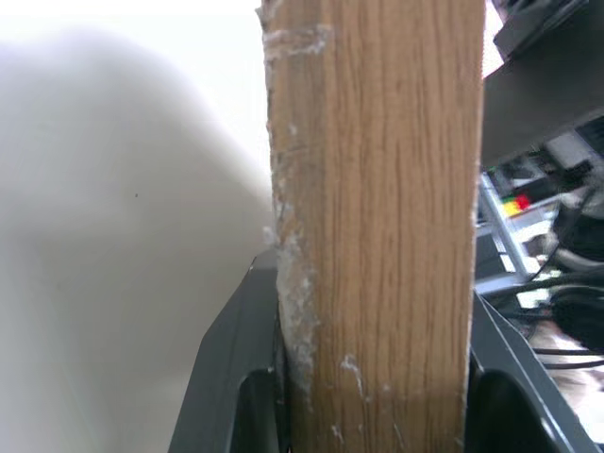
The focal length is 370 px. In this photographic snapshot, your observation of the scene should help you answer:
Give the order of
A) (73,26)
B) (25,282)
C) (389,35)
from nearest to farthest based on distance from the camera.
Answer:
(389,35), (25,282), (73,26)

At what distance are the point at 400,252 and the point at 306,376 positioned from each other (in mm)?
25

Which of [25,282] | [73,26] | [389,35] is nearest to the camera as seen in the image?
[389,35]

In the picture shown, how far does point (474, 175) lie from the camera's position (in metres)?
0.059

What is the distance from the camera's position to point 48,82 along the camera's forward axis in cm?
12.2

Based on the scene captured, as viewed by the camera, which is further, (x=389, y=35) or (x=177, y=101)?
(x=177, y=101)

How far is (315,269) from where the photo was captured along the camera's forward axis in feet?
0.192

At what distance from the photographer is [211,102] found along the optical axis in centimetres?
17.8

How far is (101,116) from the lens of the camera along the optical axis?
0.132 meters

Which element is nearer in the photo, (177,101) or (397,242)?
(397,242)

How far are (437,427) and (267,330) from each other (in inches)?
1.26

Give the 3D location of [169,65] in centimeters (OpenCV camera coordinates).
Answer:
(-5.9, -7.3, 16.5)

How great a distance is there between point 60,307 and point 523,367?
0.359ft

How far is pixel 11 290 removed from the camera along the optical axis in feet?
0.309

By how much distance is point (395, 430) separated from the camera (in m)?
0.060

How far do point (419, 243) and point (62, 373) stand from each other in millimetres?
94

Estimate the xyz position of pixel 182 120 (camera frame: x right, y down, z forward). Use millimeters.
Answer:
(-52, -47, 160)

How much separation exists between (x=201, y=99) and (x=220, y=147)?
0.025 meters

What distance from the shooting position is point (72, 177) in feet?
0.383

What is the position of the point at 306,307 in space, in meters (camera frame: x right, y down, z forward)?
(0.001, 0.013, 0.059)

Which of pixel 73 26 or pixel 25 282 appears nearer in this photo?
pixel 25 282

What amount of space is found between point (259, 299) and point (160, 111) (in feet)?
0.375

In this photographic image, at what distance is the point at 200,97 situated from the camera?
17.3 cm
